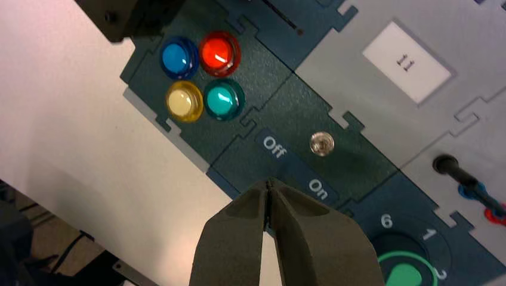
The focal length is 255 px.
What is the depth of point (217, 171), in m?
0.208
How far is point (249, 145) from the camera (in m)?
0.195
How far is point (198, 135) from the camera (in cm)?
20.4
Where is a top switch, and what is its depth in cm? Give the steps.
Pixel: (322, 143)
Endpoints: (309, 143), (334, 143)
Apparent size = 334 - 309 = 25 px
Real size: about 1.7 cm
Distance from the camera = focal length * real size / apparent size = 255 * 1.7 / 25 = 17.3 cm
